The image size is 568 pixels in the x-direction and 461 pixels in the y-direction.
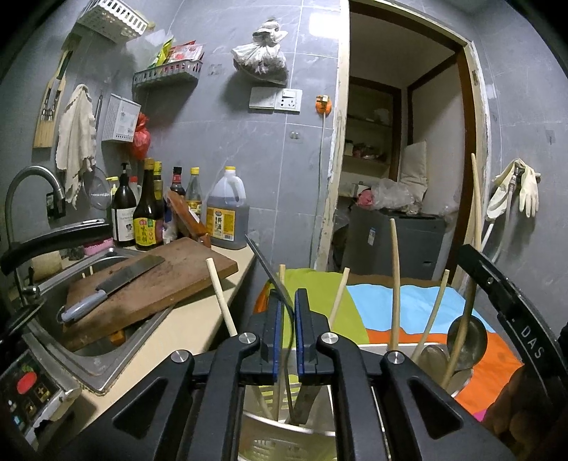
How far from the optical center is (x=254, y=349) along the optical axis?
7.4cm

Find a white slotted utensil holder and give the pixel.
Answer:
[284,440]

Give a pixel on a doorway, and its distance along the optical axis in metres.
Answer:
(401, 170), 1.643 metres

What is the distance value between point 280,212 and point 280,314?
0.64 m

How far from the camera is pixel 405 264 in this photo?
1133 mm

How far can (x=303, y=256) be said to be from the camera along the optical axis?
76.4cm

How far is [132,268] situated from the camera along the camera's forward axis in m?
0.39

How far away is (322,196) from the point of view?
70.9 cm

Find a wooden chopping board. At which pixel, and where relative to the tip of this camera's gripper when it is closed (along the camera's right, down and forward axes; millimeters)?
(170,280), offset (-210, 41, 227)

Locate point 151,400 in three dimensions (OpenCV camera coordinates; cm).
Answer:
(-4.3, 5.2, 4.5)

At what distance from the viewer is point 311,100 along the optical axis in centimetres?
61.7

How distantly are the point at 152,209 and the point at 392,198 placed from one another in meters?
1.22

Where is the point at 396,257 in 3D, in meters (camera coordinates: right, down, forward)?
(0.084, 0.014, 0.150)

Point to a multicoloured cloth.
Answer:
(408, 309)

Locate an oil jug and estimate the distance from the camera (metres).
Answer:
(227, 213), 0.625 metres

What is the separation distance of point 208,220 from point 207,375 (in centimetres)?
63.2

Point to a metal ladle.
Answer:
(467, 340)

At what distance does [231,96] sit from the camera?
24.33 inches

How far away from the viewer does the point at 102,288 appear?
0.975ft

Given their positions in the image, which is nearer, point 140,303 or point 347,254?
point 140,303

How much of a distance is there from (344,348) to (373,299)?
0.38 m

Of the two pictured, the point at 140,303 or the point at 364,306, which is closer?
the point at 140,303

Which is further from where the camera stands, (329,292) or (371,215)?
(371,215)
